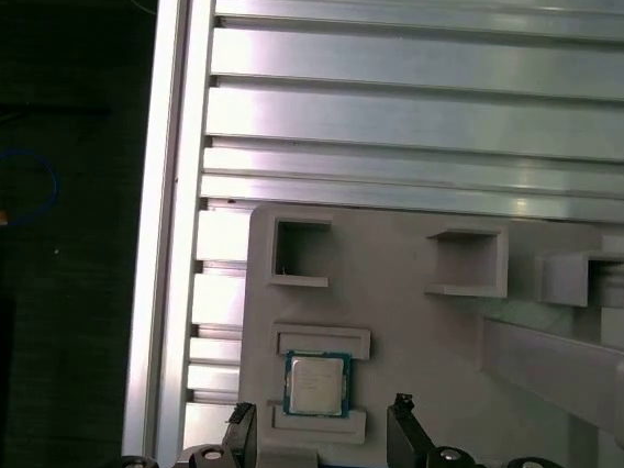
[request] Say whether the small flat square cpu at (x=316, y=385) is located less than 10 cm from the camera that shot this.
[reply] No
[request] What's the as-the-crow-flies distance from the pale grey moulded plastic holder at (x=408, y=331) to the ribbed aluminium table at (x=419, y=123)?
[reply] 13.1 cm
[request] Which object lies further away from the lens, pixel (x=525, y=349) or the pale grey moulded plastic holder at (x=408, y=331)?
[reply] The pale grey moulded plastic holder at (x=408, y=331)
[request] Of pixel (x=568, y=134) and pixel (x=111, y=404), which sits deeper in the scene?
[reply] Pixel (x=111, y=404)
[request] Less than 50 cm between the lens and the ribbed aluminium table at (x=419, y=123)?
[reply] Yes
[request] What's the depth to pixel (x=488, y=15)?
[reply] 29.1 cm
[request] 50 cm: is pixel (x=480, y=216) farther than that from the camera?
[reply] No
[request] whats closer to the camera pixel (x=20, y=124) or pixel (x=550, y=255)
[reply] Pixel (x=550, y=255)
